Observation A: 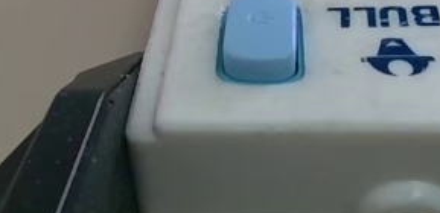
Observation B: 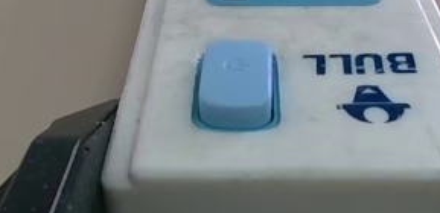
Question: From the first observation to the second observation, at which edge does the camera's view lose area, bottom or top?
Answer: bottom

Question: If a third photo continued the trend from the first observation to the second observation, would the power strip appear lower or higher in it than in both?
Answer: lower

